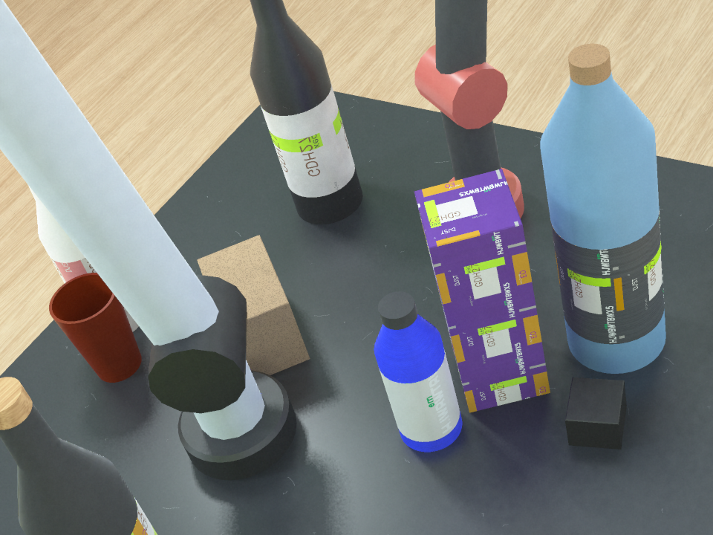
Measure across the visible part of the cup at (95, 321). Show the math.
True size ≈ 11.2 cm
Endpoints: (65, 283), (134, 371)
Size in pixels = √((134 − 65)² + (371 − 283)²) = 112 px
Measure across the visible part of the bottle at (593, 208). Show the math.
True size ≈ 8.5 cm
Endpoints: (549, 211), (658, 205)
Size in pixels = √((658 − 549)² + (211 − 205)²) = 109 px
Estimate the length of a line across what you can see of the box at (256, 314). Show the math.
True size ≈ 13.2 cm
Endpoints: (228, 248), (280, 370)
Size in pixels = √((280 − 228)² + (370 − 248)²) = 133 px
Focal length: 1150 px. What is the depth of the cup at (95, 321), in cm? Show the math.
Distance = focal length × true size ÷ size in pixels = 1150 × 11.2 ÷ 112 = 115.0 cm
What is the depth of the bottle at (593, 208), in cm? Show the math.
Distance = focal length × true size ÷ size in pixels = 1150 × 8.5 ÷ 109 = 89.7 cm
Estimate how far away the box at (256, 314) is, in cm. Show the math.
Distance = focal length × true size ÷ size in pixels = 1150 × 13.2 ÷ 133 = 114.1 cm
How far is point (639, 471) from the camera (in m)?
0.94
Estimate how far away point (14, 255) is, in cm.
238.9
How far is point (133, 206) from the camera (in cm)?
85.6
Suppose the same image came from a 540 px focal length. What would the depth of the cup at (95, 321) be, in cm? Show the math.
Distance = focal length × true size ÷ size in pixels = 540 × 11.2 ÷ 112 = 54.0 cm
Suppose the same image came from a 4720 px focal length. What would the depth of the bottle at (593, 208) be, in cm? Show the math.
Distance = focal length × true size ÷ size in pixels = 4720 × 8.5 ÷ 109 = 368.1 cm
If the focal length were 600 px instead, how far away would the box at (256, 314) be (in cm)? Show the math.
Distance = focal length × true size ÷ size in pixels = 600 × 13.2 ÷ 133 = 59.5 cm
